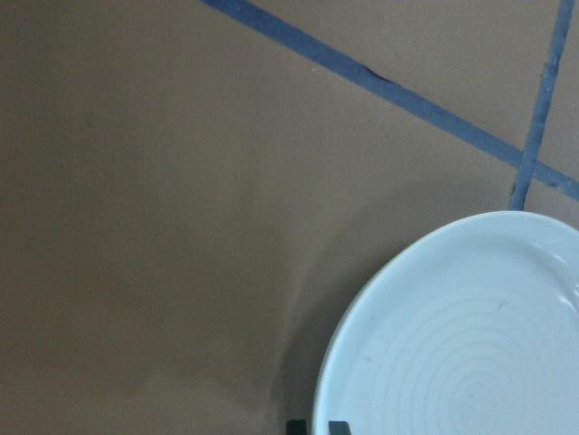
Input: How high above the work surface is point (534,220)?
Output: ~1.0 in
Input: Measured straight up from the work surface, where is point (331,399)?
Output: ~0.6 in
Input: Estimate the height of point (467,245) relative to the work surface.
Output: ~0.6 in
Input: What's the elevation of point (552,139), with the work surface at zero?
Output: ~0.0 in
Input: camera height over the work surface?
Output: ~6.7 in
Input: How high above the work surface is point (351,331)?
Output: ~0.6 in
